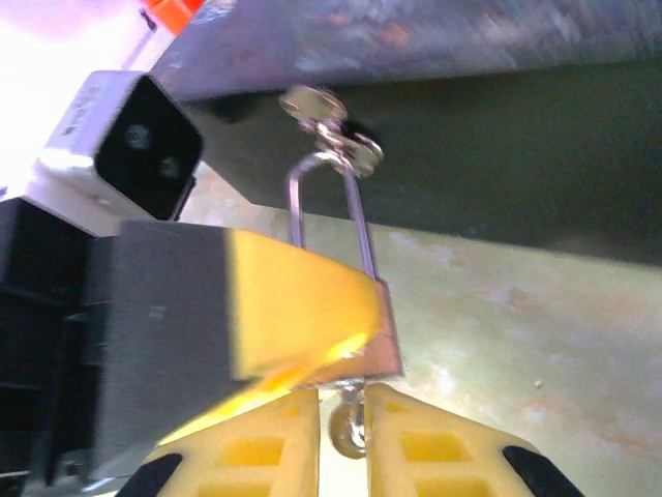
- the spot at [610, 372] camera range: 5.1 inches
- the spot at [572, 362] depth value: 5.3 inches
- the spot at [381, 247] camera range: 7.8 inches
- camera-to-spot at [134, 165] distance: 5.4 inches
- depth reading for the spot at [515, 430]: 5.3 inches
